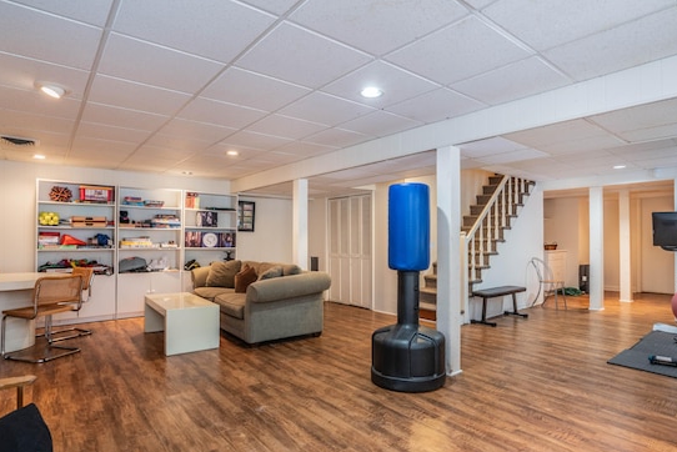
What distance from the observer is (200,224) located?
23.5 feet

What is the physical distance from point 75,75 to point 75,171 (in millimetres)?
4076

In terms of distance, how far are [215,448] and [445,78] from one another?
2831 mm

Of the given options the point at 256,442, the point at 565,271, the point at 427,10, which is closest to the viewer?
the point at 427,10

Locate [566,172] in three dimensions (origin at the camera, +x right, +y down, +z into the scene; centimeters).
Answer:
(376, -87, 624)

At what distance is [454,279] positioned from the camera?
3494 millimetres

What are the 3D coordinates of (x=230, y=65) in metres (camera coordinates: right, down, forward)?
(-0.70, -1.04, 2.58)

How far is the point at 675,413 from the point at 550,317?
3674 millimetres

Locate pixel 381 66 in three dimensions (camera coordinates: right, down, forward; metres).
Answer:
(0.29, -1.04, 2.55)

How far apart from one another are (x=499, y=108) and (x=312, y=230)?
578cm

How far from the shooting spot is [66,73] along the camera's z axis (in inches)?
107

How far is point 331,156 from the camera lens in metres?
4.99

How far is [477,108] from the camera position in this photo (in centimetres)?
325

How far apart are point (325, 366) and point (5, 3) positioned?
344cm

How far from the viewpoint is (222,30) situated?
2.15 m

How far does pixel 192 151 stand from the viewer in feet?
16.4

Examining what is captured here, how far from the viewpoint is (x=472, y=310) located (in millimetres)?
5965

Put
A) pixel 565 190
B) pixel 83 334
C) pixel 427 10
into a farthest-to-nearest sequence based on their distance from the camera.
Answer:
pixel 565 190, pixel 83 334, pixel 427 10

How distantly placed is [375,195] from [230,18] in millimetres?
5152

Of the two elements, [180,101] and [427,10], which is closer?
[427,10]

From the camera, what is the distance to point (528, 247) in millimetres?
7288

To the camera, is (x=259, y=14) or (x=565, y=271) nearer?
(x=259, y=14)

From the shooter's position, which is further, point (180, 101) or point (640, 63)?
point (180, 101)
